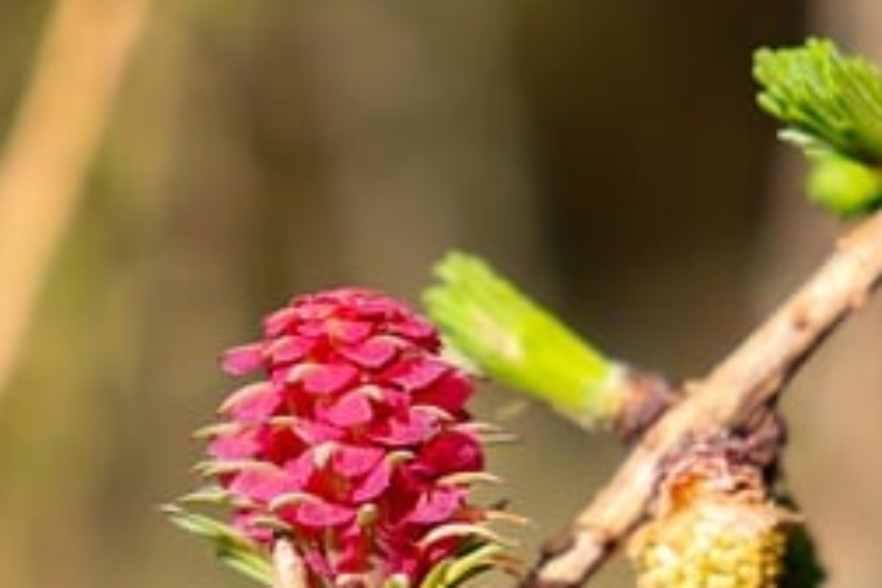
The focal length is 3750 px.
<question>What's the minimum gripper opening that fits around the small green bud at (523,341)? (in centimeters) Format: JSON</question>
<answer>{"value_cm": 0.4}</answer>
<question>How far apart, point to point, are the pink flower-like cone at (351,498) and the small green bud at (523,341)? (in centimeters) Format: JSON</question>
<answer>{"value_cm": 1.9}</answer>
